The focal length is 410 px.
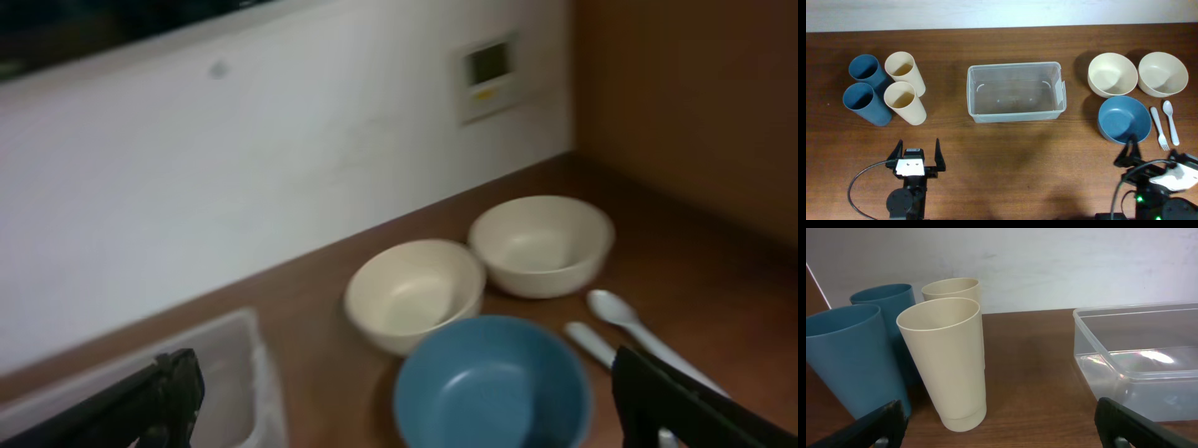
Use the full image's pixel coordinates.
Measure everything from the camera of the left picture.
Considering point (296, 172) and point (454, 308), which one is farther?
point (296, 172)

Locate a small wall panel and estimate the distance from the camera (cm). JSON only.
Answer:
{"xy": [487, 65], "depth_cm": 67.3}

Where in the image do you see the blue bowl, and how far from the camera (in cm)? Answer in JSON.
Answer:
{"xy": [492, 386], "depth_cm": 41.9}

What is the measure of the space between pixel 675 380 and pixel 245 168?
65.5 cm

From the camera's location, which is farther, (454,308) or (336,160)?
(336,160)

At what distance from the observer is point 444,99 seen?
68.8 centimetres

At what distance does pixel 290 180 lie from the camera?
0.679m

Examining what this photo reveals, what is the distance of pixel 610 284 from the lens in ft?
1.645

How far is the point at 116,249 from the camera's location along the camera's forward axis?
2.114 feet

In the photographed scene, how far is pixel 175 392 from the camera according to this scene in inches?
3.35

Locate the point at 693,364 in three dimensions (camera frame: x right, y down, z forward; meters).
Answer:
(0.294, 0.139, 0.394)

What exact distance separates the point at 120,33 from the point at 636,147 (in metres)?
0.776

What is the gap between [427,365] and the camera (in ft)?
1.364

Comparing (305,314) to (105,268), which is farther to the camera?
(105,268)

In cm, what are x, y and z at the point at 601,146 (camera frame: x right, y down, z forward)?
(37.2, -13.8, 72.6)

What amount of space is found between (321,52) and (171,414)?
0.603 metres

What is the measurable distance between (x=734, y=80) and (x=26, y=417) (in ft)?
2.976

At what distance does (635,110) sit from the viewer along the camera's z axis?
24.97 inches

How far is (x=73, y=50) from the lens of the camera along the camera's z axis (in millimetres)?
516
